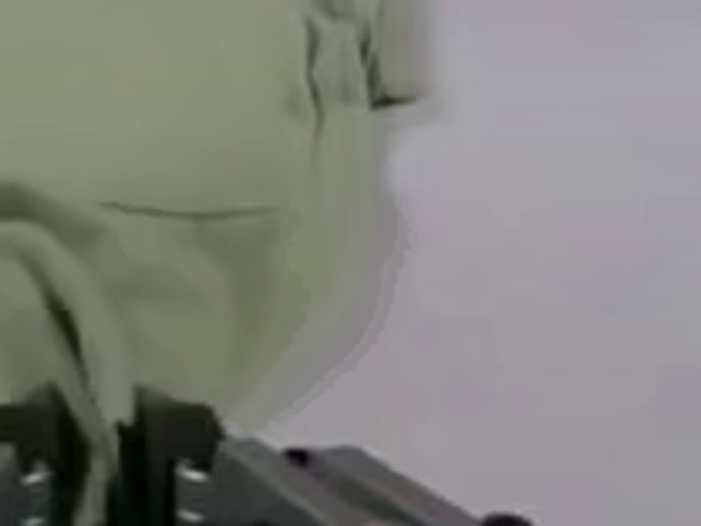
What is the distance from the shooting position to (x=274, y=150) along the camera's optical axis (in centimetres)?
34.1

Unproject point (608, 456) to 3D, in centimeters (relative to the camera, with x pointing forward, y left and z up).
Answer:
(27.0, -5.4, -4.2)

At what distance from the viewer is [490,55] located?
433 millimetres

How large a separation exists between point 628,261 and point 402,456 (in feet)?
0.365

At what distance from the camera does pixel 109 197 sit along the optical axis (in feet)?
1.005

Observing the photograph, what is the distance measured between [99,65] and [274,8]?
8.5 cm

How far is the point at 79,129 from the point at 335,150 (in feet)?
0.257

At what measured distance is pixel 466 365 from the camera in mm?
286

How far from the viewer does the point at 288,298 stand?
11.21 inches

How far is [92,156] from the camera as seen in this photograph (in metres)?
0.323

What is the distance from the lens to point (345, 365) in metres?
0.277

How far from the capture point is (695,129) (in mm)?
411

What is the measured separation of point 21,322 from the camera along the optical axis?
0.237 metres

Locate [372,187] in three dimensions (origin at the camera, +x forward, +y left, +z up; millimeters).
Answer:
(344, -5, 23)

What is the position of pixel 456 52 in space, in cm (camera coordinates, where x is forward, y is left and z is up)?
(43.2, -3.7, 7.8)
